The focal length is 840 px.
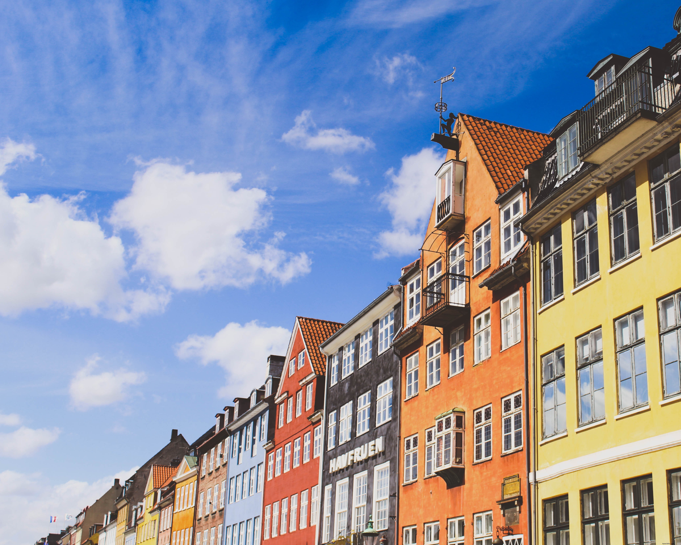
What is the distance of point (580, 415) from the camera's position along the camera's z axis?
65.3 feet

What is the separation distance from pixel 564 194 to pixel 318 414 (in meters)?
22.8

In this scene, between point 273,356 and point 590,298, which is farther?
point 273,356

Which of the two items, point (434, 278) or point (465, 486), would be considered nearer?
point (465, 486)

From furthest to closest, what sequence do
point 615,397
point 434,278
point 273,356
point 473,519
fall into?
point 273,356 → point 434,278 → point 473,519 → point 615,397

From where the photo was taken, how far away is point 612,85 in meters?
20.6

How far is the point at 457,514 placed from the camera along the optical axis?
25.5 meters

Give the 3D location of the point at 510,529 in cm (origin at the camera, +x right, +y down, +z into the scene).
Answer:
(451, 681, 2228)

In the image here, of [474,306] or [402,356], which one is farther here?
[402,356]

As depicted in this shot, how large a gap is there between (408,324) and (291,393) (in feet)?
52.2

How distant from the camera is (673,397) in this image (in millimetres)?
16750

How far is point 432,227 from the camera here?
3138cm

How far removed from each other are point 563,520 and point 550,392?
318 cm

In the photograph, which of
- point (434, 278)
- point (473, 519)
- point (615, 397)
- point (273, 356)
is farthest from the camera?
point (273, 356)

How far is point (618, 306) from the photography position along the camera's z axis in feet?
62.5

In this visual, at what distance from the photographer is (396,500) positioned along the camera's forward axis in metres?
30.2

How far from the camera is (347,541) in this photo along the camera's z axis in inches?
1325

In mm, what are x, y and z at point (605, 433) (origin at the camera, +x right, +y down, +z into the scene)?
(5904, 3587, 18781)

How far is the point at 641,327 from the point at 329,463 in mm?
22783

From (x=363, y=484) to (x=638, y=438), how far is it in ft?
58.7

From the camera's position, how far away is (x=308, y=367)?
44.5m

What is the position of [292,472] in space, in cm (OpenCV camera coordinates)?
(-249, 1040, 4369)

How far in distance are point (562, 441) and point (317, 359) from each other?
24.6m
